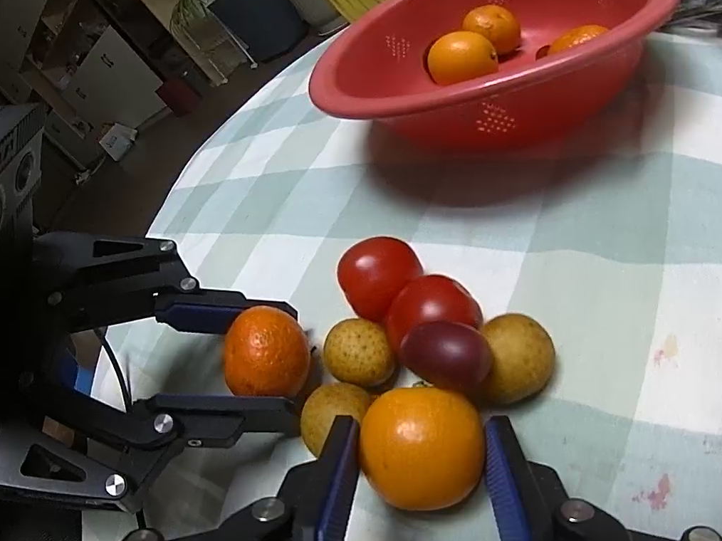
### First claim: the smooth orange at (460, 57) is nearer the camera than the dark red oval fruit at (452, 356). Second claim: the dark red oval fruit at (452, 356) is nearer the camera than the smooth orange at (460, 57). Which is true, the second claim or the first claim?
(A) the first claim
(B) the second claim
(B) the second claim

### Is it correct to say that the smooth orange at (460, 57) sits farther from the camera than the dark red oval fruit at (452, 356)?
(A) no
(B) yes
(B) yes

